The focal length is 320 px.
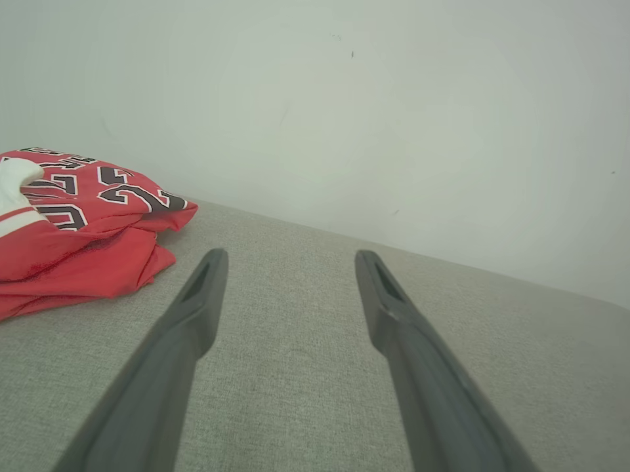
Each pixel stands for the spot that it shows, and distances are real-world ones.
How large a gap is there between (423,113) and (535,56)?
7.80 inches

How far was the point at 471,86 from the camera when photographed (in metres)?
0.56

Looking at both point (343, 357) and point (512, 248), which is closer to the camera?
point (343, 357)

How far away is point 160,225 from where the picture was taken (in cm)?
29.6

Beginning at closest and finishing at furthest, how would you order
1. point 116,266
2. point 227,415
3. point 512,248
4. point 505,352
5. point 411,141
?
point 227,415
point 116,266
point 505,352
point 411,141
point 512,248

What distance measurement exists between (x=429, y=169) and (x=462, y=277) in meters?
0.24

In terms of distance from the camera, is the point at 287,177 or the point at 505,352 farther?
the point at 287,177

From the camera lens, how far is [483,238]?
0.71m

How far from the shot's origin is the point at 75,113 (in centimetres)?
52.6

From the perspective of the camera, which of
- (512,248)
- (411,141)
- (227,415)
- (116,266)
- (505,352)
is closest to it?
(227,415)

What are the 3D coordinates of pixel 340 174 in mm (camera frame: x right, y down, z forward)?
(47, -118, 619)

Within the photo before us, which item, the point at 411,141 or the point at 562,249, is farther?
the point at 562,249

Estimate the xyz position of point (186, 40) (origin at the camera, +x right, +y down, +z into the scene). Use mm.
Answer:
(-210, -321, 491)

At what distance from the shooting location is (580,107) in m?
0.60

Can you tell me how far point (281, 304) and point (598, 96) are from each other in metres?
0.68

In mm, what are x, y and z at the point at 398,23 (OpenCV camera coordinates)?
(133, -338, 510)

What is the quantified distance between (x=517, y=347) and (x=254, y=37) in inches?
21.79

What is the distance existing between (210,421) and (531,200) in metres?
0.72

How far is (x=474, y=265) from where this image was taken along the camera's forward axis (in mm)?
740

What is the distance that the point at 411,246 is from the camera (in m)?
0.71

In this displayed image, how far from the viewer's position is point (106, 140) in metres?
0.55

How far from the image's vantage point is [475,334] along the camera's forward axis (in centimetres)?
35.0

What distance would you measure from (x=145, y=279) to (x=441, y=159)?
1.822 feet
